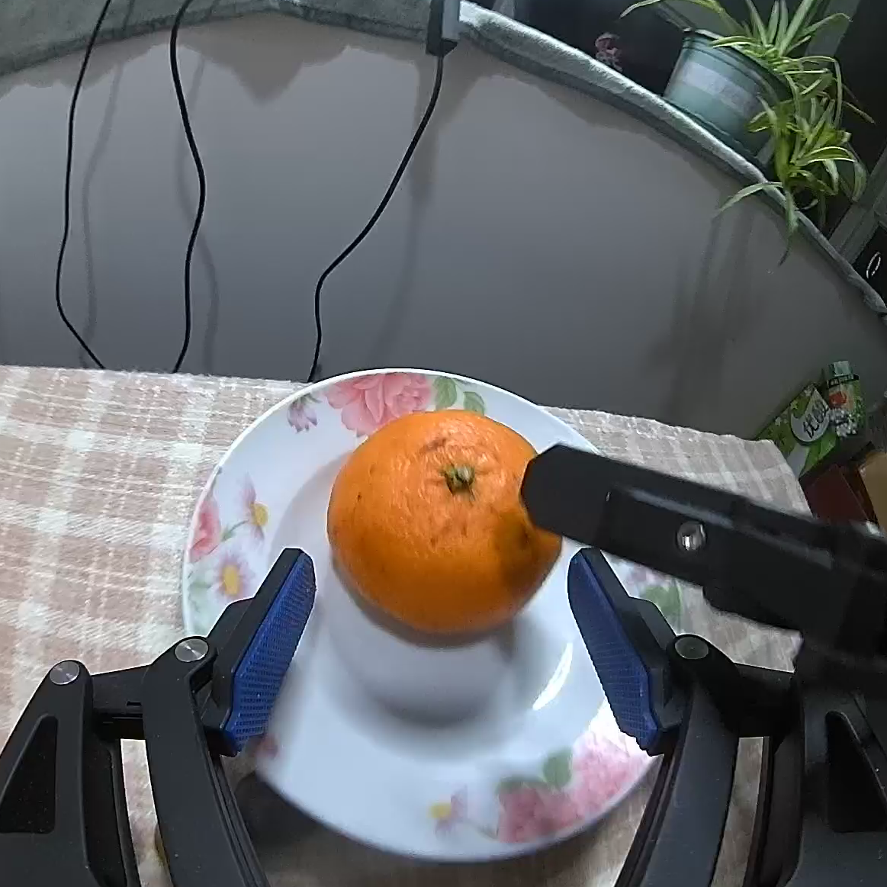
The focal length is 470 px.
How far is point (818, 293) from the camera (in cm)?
45.6
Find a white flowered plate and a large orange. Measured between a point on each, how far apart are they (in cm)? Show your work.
White flowered plate: at (490, 748), depth ≈ 12.7 cm
Large orange: at (432, 531), depth ≈ 11.9 cm
Gap in the image plane ≈ 7.8 cm
Depth gap = 12.7 - 11.9 = 0.8 cm
Total distance = √(gap in the image plane² + depth gap²) = √(7.8² + 0.8²) = 7.8 cm
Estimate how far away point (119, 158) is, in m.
0.235
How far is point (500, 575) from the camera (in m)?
0.121
